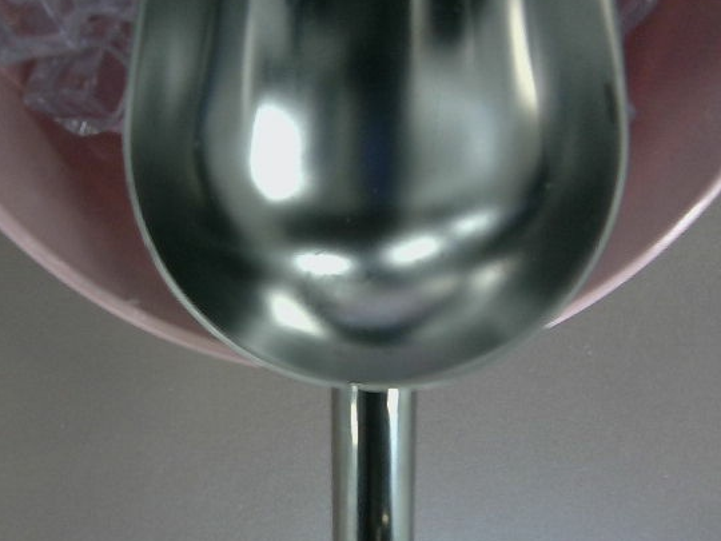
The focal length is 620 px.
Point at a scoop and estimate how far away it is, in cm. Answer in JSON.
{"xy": [375, 147], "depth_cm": 10.5}
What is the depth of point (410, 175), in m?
0.106
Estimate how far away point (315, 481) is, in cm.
25.8
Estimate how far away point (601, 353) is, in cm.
25.9
